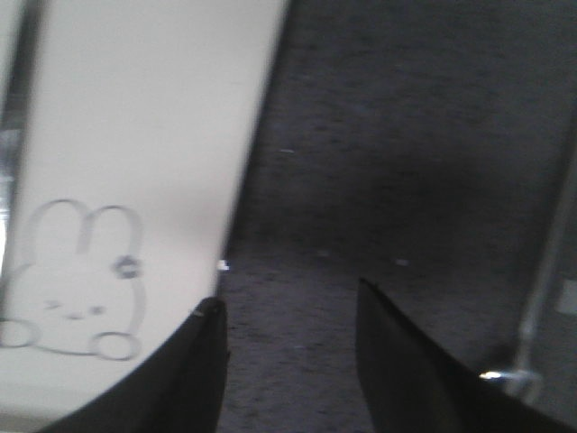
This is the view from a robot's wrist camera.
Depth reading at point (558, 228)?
220 mm from the camera.
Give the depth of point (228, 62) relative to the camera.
Looks like 198 mm.
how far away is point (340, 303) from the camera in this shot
218 mm.
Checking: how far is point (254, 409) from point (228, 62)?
About 166 mm, straight-line.
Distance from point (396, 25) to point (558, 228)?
They're about 126 mm apart.
